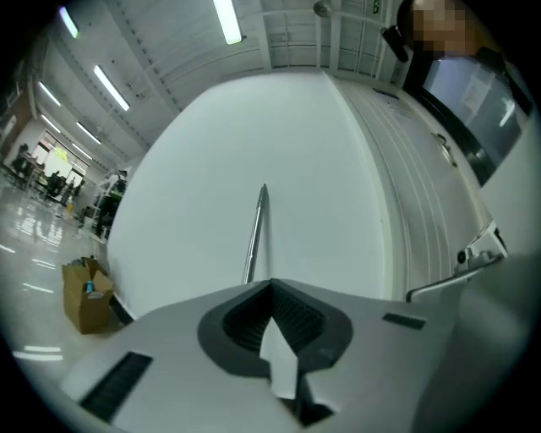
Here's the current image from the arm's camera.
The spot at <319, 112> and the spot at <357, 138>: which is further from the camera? spot at <319, 112>
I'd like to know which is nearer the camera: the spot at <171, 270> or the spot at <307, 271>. spot at <307, 271>
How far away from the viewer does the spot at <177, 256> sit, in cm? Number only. 35.1
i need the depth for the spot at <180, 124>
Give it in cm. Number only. 77.1
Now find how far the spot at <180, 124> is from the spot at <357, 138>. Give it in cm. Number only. 122.9
